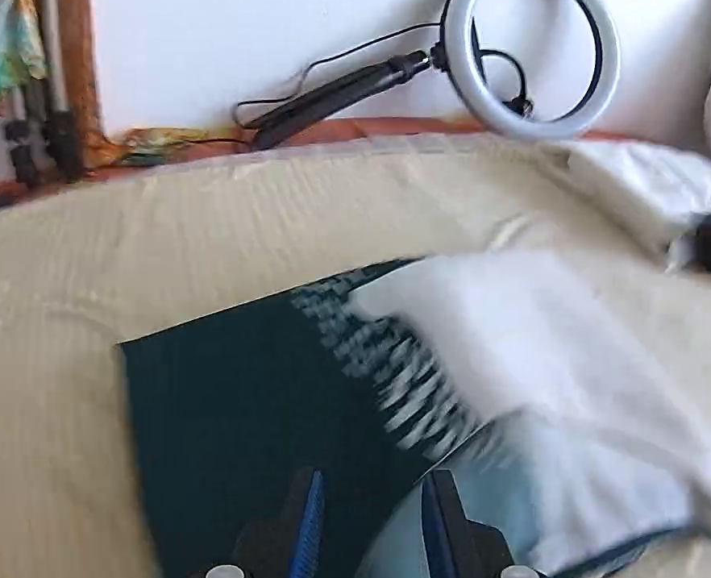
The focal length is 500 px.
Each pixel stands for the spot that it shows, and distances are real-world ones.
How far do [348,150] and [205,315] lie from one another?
253 millimetres

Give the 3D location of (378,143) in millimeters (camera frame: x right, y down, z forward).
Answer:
(22, -148, 486)

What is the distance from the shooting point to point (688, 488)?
7.33 inches

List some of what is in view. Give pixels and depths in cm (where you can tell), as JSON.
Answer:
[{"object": "tripod", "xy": [45, 51], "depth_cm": 34.3}, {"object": "ring light", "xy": [537, 47]}]

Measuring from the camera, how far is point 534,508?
17.3 cm

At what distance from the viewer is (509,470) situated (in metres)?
0.18

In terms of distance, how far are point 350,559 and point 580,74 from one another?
67.6 centimetres

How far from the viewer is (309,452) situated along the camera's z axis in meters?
0.20

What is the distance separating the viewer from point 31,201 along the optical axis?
38.0 centimetres

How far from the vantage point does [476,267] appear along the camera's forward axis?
271 millimetres

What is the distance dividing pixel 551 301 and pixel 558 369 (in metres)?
0.05

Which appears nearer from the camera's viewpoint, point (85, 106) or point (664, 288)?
point (664, 288)

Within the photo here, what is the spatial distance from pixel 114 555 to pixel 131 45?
17.82 inches

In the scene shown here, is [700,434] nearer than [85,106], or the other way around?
[700,434]

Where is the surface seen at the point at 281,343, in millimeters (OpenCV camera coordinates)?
(-36, 26, 240)

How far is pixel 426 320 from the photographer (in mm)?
231

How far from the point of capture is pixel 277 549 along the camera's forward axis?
80 millimetres

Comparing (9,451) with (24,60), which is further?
(24,60)
